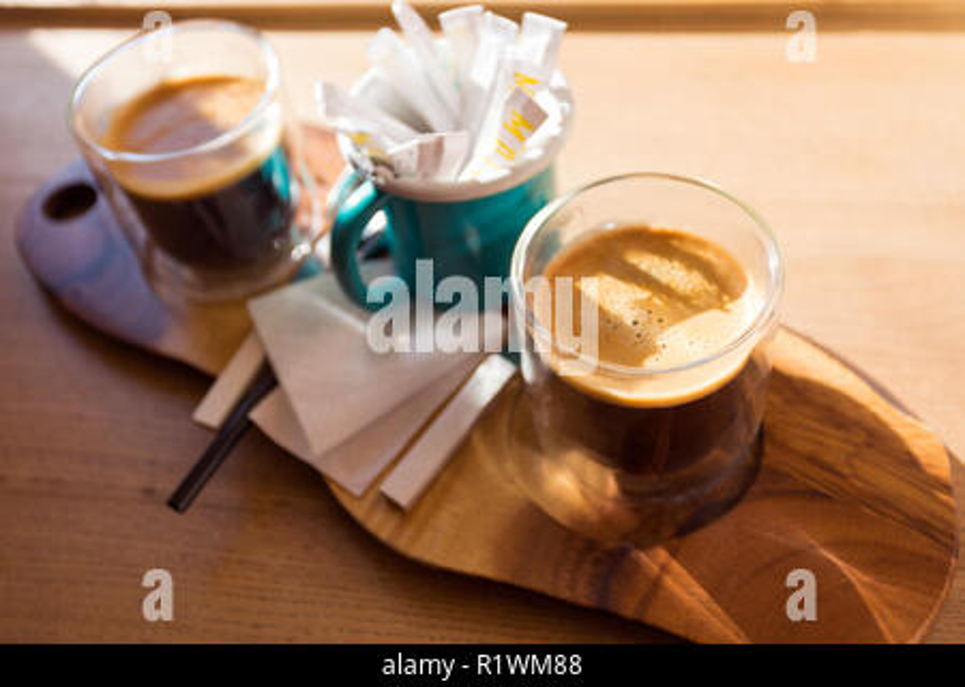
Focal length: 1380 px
gripper opening for the double-walled glass cup located at (642, 411) ... 7.6cm
approx. length of the double-walled glass cup located at (642, 411) ... 11.5cm
point-to-point distance the double-walled glass cup located at (642, 411)–the wooden serving tray located at (693, 582) ... 5.4cm
the double-walled glass cup located at (642, 411) range from camera ... 41.0cm
sensor-to-wooden serving tray distance ... 41.1cm
